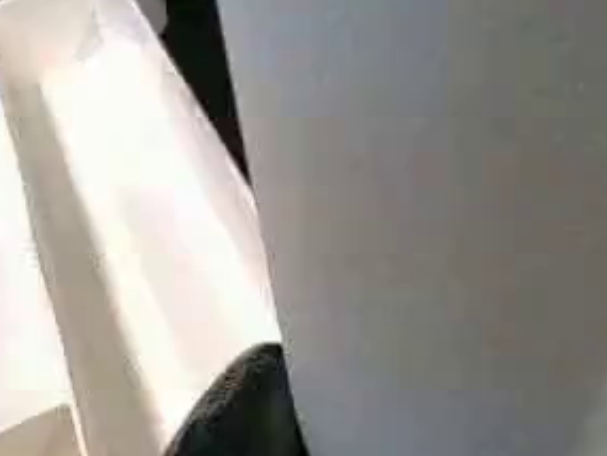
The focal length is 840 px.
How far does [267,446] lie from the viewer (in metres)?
0.081

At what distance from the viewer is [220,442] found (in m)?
0.079

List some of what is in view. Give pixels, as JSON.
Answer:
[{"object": "leg", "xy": [520, 218]}]

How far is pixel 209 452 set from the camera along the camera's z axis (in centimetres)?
7.8

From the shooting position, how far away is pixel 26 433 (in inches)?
9.57
